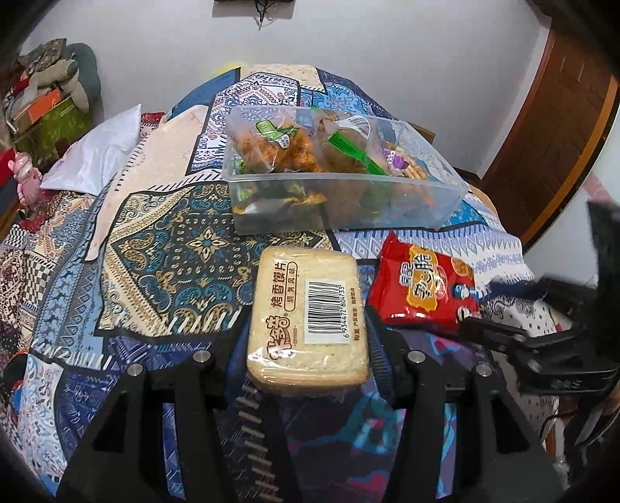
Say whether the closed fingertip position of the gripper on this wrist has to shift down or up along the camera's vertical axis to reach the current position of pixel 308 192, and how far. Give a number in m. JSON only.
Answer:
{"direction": "up", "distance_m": 0.081}

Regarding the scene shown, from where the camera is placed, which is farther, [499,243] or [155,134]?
[155,134]

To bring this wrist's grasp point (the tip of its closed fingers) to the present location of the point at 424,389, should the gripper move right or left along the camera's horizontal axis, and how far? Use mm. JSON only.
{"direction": "right", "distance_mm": 35}

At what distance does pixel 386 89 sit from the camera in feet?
3.837

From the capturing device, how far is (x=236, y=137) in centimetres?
17.0

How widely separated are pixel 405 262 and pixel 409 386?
14.1cm

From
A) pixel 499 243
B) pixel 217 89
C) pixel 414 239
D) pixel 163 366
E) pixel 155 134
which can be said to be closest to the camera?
pixel 163 366

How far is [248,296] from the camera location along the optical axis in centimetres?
17.6

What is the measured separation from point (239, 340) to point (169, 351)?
96mm

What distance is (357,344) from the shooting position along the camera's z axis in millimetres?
97

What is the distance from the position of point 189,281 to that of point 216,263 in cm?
2.9

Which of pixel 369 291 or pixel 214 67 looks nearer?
pixel 369 291

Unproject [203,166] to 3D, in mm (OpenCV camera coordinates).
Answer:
(-140, -109, 277)

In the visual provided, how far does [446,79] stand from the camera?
1078 mm

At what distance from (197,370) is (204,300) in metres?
0.113

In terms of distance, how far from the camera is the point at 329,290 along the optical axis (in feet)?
0.371

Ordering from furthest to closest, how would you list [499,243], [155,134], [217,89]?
[217,89] > [155,134] > [499,243]

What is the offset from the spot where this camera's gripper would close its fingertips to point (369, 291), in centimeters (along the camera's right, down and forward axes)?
(5.0, 0.0, 6.4)

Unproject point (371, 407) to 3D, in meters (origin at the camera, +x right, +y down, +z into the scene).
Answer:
(0.041, 0.107, 0.132)

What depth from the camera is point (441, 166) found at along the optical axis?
253 millimetres

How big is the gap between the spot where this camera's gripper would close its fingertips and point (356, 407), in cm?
7.7

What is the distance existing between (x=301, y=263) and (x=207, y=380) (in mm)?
73

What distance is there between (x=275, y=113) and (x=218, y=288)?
0.738 ft

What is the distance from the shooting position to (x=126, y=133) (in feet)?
1.717

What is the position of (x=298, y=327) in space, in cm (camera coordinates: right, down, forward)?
(-0.5, 3.3, 9.8)

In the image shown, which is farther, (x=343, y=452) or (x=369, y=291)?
(x=369, y=291)

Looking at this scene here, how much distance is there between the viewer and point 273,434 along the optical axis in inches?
4.37
